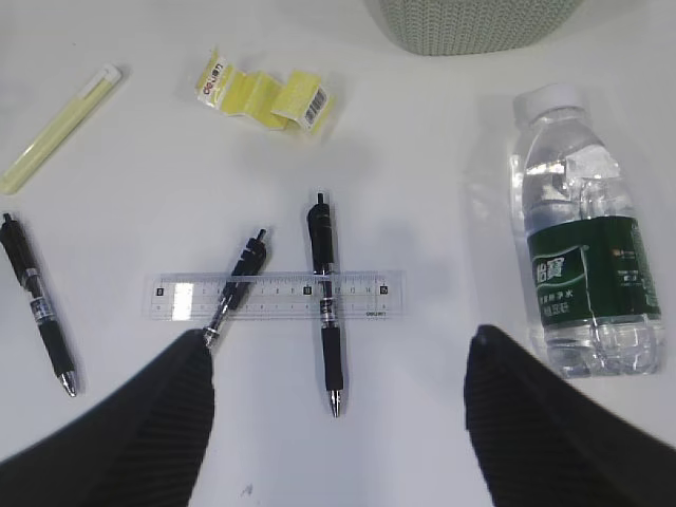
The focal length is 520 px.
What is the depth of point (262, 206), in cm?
37.2
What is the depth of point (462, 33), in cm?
34.8
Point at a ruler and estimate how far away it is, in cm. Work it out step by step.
Location: (367, 295)
Edges: (147, 298), (403, 295)
Size in the image = √((403 - 147)² + (298 - 295)²) = 256 px
True size ≈ 17.8 cm
Depth = focal length · true size / size in the image = 520 · 17.8 / 256 = 36.2 cm
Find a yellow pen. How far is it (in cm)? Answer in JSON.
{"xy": [107, 78], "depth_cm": 40.6}
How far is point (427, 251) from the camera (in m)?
0.350
